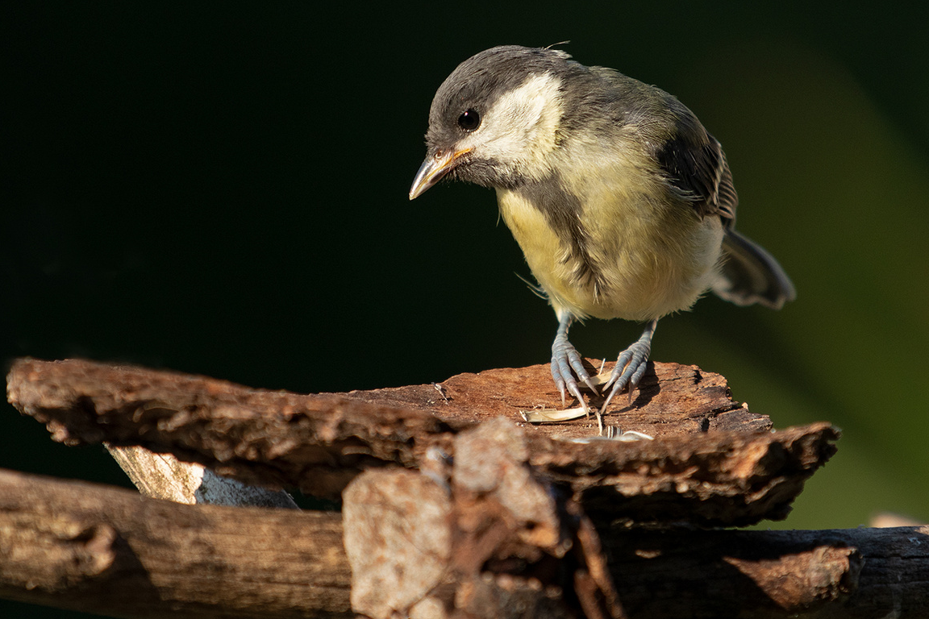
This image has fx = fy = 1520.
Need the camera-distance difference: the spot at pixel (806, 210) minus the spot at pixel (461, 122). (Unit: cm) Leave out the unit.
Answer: 15.5
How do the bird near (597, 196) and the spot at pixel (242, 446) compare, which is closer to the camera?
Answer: spot at pixel (242, 446)
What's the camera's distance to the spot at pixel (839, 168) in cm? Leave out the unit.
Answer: 53.4
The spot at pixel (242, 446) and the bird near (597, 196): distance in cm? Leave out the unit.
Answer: 15.6
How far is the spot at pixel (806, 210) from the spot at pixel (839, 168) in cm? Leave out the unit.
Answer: 1.9
